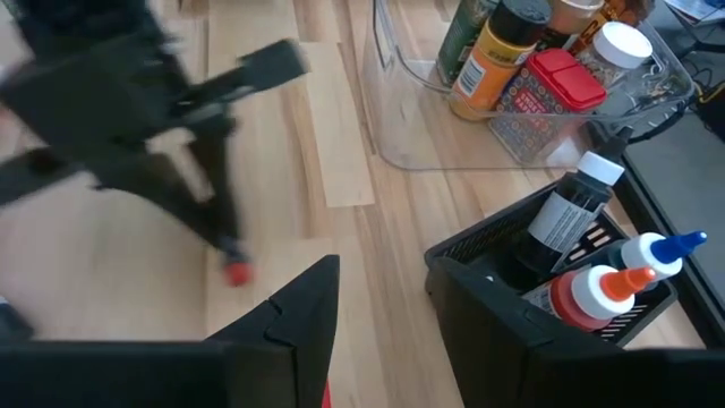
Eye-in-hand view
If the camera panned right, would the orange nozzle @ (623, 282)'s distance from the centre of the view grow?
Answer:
no
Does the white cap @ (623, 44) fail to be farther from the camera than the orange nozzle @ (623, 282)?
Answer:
no
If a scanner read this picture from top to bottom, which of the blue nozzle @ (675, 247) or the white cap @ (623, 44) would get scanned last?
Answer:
the blue nozzle
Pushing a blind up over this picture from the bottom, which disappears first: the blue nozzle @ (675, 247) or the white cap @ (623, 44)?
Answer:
the blue nozzle
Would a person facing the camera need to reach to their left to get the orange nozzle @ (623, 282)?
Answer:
yes
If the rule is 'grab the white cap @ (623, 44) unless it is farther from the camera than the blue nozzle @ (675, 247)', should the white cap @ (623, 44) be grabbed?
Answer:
no
